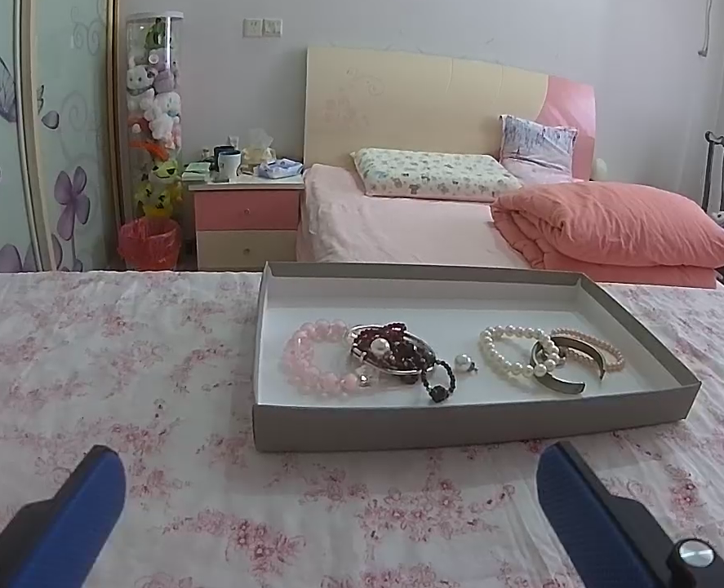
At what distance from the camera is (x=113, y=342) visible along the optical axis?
0.366m

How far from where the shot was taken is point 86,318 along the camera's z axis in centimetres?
39.4

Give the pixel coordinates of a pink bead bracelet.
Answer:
[304,354]

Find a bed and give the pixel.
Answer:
(417, 223)

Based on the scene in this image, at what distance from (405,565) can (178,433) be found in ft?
0.514

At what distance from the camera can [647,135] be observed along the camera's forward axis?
2498 mm

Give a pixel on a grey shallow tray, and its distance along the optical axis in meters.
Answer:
[466,419], 0.284 meters

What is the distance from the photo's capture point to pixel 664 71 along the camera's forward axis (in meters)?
2.338

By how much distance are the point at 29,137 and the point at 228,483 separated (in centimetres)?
147.1

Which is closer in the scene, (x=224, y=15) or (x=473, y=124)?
(x=224, y=15)

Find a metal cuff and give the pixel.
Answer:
[567, 370]

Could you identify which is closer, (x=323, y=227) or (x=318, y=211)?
(x=323, y=227)

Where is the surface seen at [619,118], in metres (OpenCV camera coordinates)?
(1.448, -0.987, 2.427)

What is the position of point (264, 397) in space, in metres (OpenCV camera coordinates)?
(-0.064, 0.068, 0.322)

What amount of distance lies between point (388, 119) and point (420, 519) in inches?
84.66

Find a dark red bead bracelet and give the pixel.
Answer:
(393,347)

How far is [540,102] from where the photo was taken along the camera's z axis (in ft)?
7.405

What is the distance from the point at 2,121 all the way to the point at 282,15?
134.7 centimetres

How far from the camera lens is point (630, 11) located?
216.0 cm

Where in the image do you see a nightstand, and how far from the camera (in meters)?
(246, 215), 1.992 meters

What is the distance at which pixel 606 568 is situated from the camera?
0.073 m

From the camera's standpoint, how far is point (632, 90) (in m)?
2.367

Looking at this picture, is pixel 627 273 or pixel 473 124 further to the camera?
pixel 473 124
